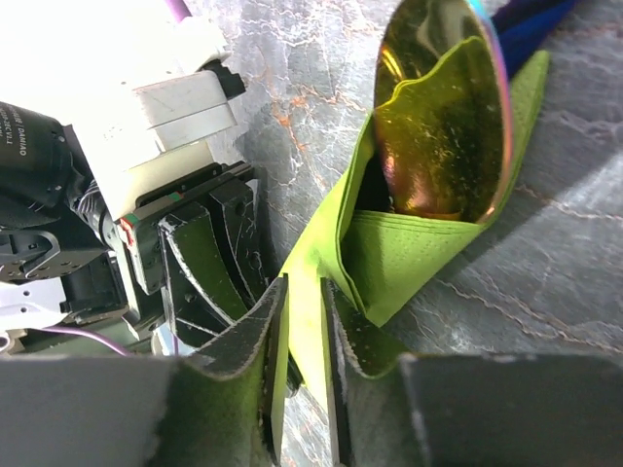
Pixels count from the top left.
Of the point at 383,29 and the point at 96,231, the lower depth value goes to the point at 383,29.
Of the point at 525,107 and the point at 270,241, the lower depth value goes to the point at 525,107.
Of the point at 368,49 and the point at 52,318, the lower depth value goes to the point at 368,49.
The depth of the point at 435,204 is 10 centimeters.
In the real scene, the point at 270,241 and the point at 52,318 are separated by 36 centimeters, point to point.
